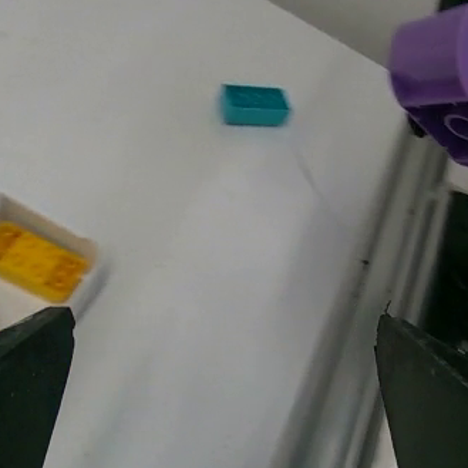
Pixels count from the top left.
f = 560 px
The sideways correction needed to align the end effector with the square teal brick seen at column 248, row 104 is seven millimetres to the right.
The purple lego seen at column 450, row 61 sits ninety-eight millimetres from the gripper's fingertips.
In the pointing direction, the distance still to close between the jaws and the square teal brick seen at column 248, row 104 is three hundred sixty-seven millimetres.
